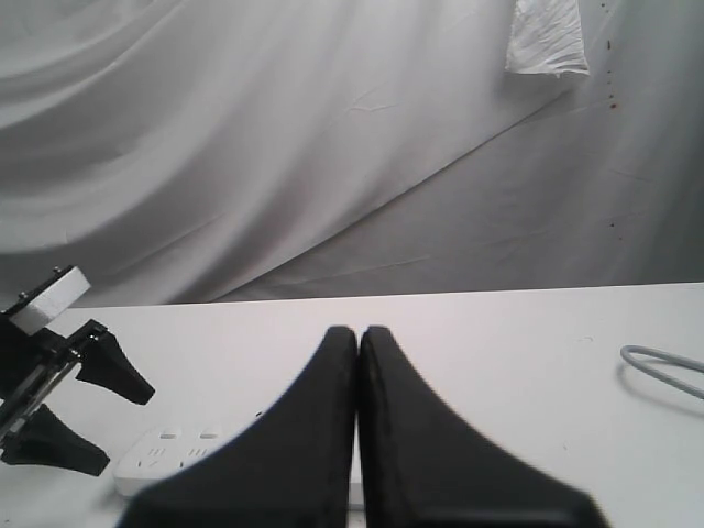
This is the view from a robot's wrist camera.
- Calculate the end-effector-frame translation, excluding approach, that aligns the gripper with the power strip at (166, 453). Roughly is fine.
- 16 cm to the left, 27 cm down
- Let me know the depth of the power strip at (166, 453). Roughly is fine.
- 48 cm
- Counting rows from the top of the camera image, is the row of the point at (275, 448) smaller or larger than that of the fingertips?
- larger
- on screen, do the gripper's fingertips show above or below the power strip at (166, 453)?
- above
